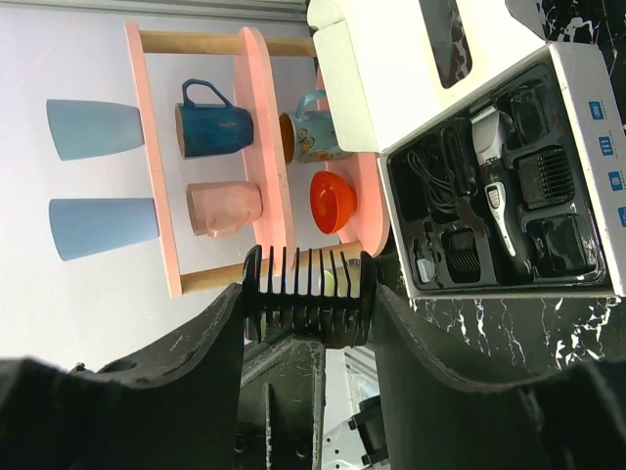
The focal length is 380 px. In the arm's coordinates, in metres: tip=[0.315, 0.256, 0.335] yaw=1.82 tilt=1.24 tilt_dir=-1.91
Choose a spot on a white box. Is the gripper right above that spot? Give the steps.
White box: pixel (587, 88)
Spot straight below the gripper: (312, 289)
Gap right in the image ≈ -0.094 m (measured in the arm's xy plane; from this camera angle, the point appears right of the landing spot)
Gap up in the image ≈ 0.083 m
Image right, in the arm's axes = (cos(yaw), sin(yaw)) = (cos(1.82), sin(1.82)) = (-0.247, 0.969)
Image up, in the arm's axes = (-sin(yaw), cos(yaw)) = (-0.969, -0.247)
Move = gap right * image right + gap up * image up = -0.094 * (-0.247, 0.969) + 0.083 * (-0.969, -0.247) = (-0.057, -0.112) m
Target = tip + move = (0.315, 0.256) + (-0.057, -0.112) = (0.258, 0.144) m
Distance to move = sqrt((-0.057)^2 + (-0.112)^2) = 0.126 m
Lined up (within 0.02 m)? 0.126 >= 0.02, so no
